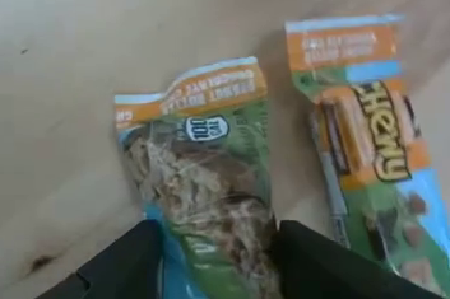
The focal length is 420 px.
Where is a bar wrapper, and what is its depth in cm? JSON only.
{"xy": [390, 220], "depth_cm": 11.6}
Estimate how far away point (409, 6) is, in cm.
15.6
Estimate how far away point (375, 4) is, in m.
0.150
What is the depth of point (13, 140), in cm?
10.5
